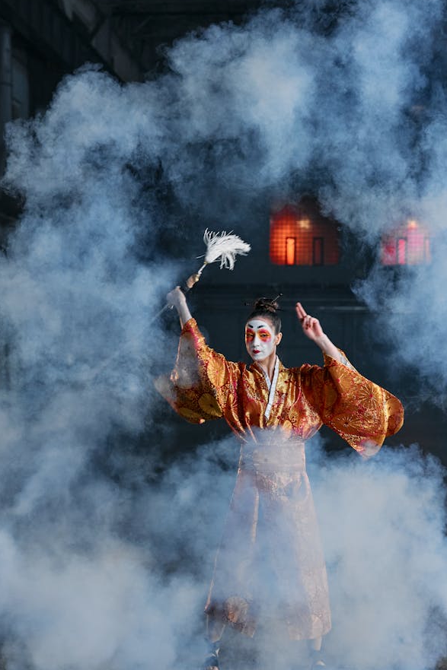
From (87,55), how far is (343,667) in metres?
14.6

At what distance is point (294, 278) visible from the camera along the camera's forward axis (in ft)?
78.8

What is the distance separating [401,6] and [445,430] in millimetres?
8583

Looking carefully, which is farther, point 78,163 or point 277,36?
point 78,163

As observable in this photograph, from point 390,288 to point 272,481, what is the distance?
697 inches

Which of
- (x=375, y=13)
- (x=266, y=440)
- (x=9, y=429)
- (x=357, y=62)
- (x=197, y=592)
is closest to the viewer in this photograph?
(x=266, y=440)

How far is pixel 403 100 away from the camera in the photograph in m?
18.0

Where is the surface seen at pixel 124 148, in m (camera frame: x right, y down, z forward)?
(-1.37, -2.58, 12.58)

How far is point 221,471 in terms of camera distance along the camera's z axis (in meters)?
8.67

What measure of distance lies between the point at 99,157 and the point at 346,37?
3134mm

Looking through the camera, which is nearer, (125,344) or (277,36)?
(277,36)

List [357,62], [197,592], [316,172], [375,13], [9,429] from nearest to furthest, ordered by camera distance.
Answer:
[197,592] < [375,13] < [9,429] < [357,62] < [316,172]

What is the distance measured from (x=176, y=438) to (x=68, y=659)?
8.74 meters

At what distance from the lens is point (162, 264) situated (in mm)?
21150

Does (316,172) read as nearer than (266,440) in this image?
No

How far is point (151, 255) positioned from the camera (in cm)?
2056

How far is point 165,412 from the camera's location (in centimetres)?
1686

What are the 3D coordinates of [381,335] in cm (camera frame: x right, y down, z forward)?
(409, 2, 2344)

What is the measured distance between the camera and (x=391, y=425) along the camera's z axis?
3.55 meters

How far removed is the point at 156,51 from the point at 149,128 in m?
8.28

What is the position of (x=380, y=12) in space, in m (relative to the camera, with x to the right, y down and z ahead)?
(1.19, -2.45, 6.96)

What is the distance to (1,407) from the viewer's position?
1135 centimetres

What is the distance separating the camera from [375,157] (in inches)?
739
